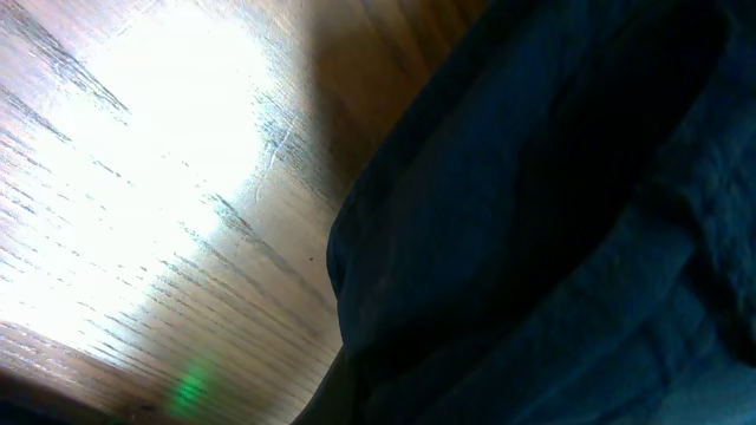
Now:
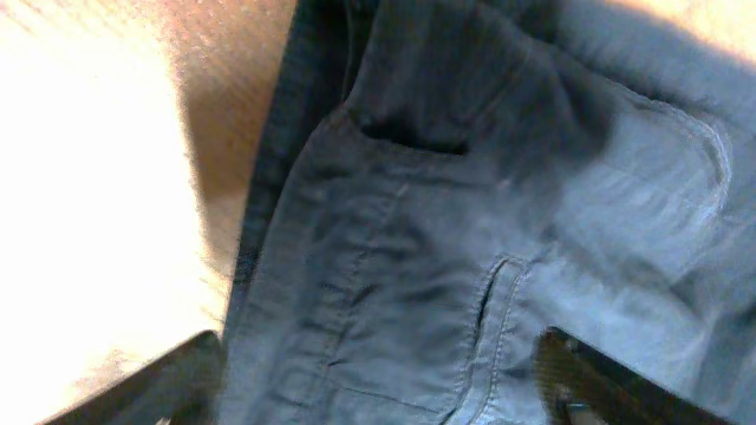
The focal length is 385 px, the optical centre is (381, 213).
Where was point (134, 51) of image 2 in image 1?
out of view
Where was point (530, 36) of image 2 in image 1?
out of view
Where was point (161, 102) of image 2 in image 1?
out of view
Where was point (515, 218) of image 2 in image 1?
out of view
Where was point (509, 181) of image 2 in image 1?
out of view
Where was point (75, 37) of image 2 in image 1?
out of view
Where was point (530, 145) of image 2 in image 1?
out of view
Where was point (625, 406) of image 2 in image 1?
on the gripper
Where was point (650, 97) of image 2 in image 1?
out of view
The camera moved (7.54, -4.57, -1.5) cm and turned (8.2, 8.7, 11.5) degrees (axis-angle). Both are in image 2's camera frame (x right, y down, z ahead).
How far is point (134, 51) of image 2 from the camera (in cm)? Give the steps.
In image 1: out of view, so can't triangulate
Depth ≈ 11.4 cm
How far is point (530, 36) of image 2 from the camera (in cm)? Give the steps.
In image 1: out of view, so can't triangulate
Depth ≈ 16.7 cm
